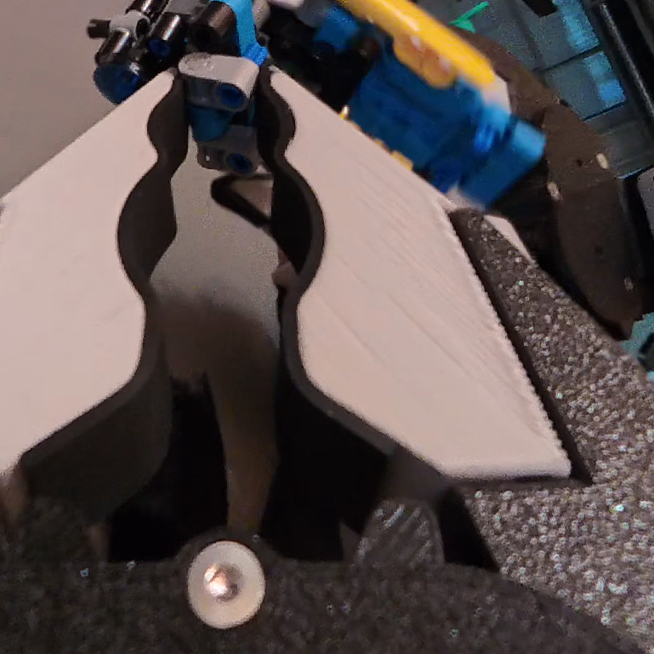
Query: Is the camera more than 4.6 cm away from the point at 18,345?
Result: yes
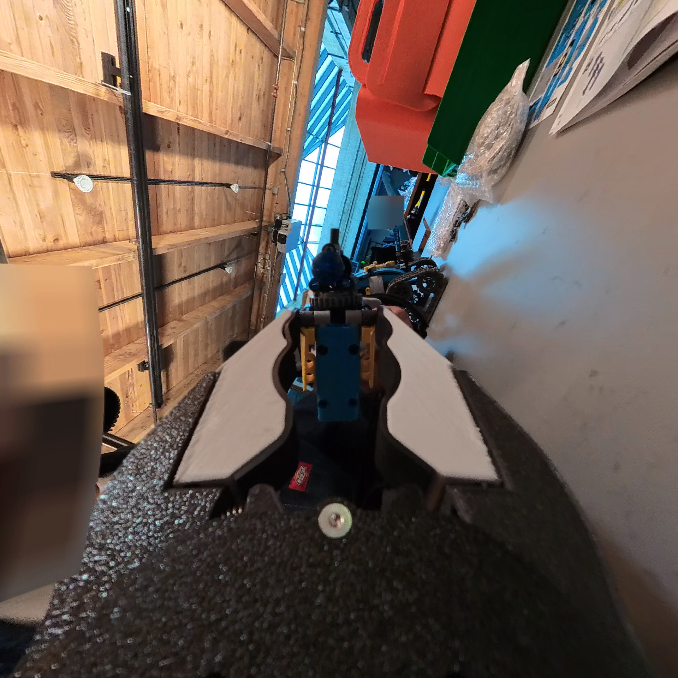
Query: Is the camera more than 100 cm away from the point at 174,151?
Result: yes
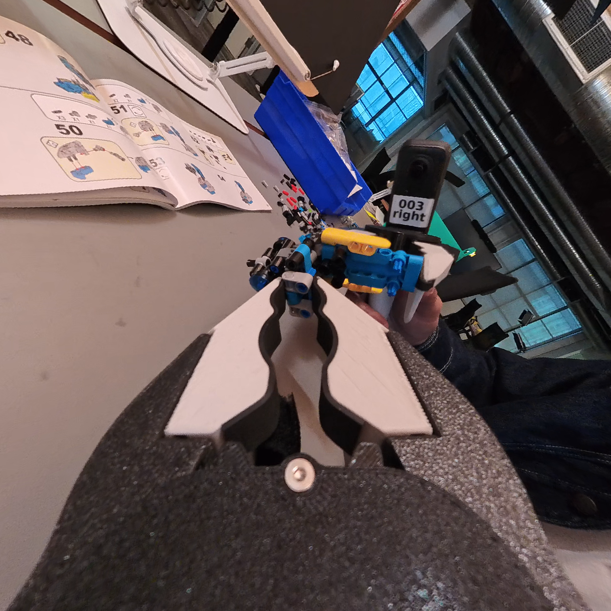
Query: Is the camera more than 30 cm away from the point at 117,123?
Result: no
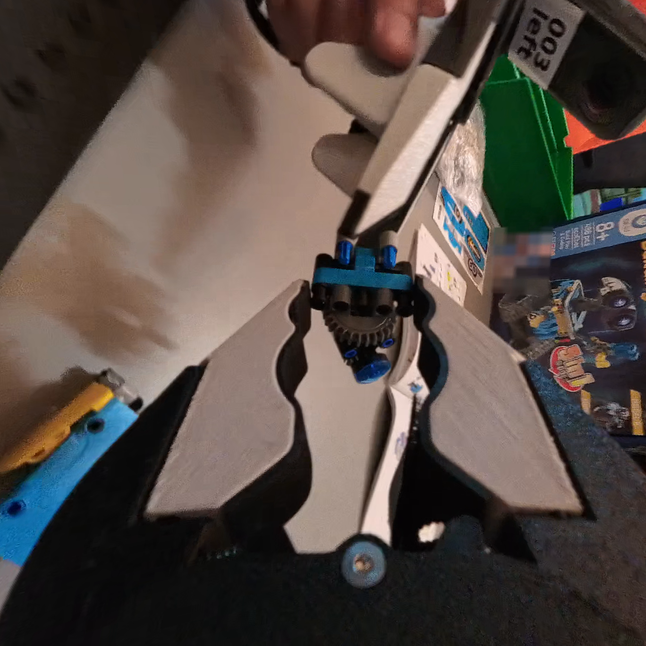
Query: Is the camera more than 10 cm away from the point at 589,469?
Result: no
